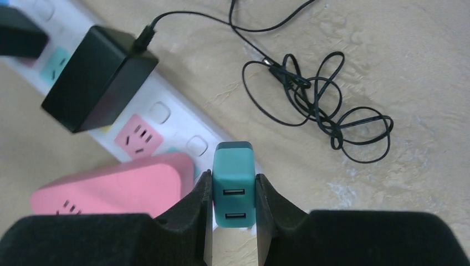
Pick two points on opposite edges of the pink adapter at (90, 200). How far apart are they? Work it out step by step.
Actual size: about 13.6 cm
Opposite edges: (34, 213), (193, 177)
Size in the image = sqrt((193 - 34)^2 + (213 - 177)^2) = 163 px
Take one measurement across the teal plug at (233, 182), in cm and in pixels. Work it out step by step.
Actual size: about 5.6 cm
Opposite edges: (233, 142), (233, 227)
Size in the image = 227 - 142 = 85 px
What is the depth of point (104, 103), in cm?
16.8
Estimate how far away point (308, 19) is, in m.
0.208
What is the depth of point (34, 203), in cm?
19.6
